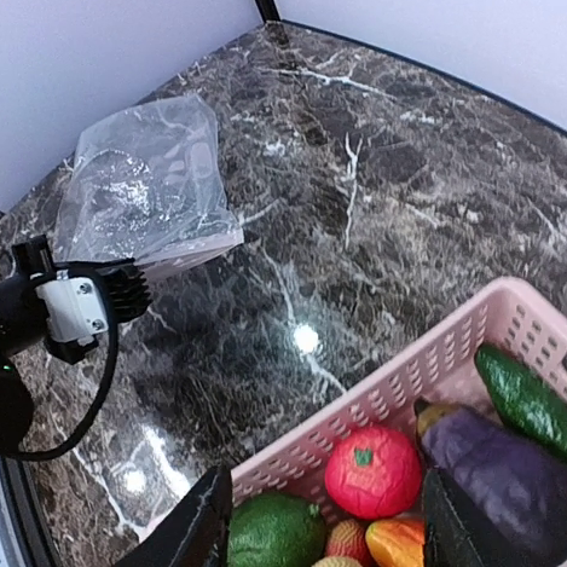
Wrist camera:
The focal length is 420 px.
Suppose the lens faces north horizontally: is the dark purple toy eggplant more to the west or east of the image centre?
East

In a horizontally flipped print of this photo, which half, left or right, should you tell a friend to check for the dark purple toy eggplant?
Left

